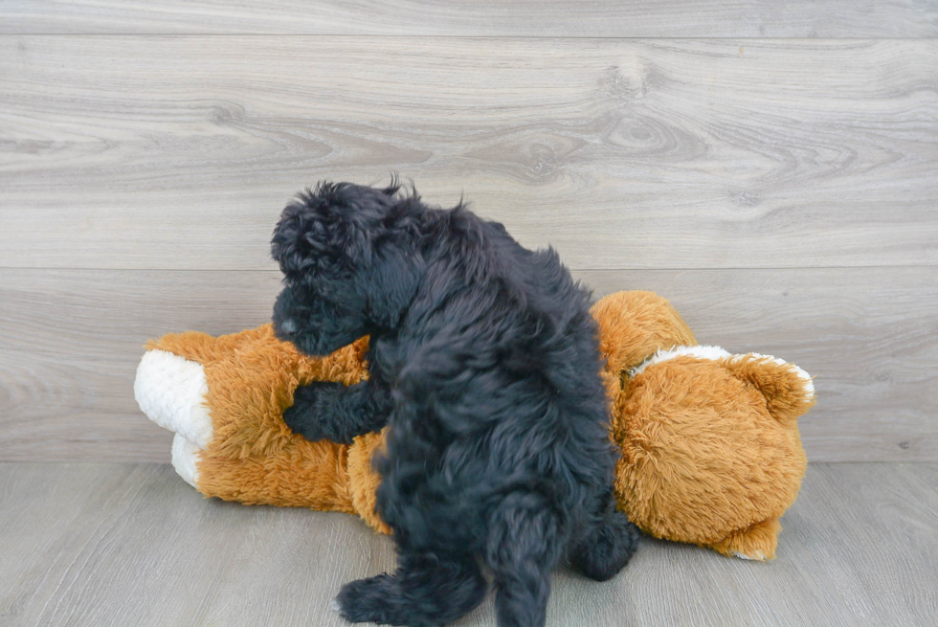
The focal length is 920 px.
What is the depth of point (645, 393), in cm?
77.6
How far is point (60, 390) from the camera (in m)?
0.906
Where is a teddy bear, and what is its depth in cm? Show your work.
Location: (656, 425)
Endpoints: (144, 411), (799, 439)
Apparent span = √((799 − 144)² + (439 − 411)²) = 656 px
Actual span ≈ 56.0 cm
Distance = focal length × actual span ÷ apparent span = 920 × 56.0 ÷ 656 = 78.5 cm
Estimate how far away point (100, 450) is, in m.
0.923
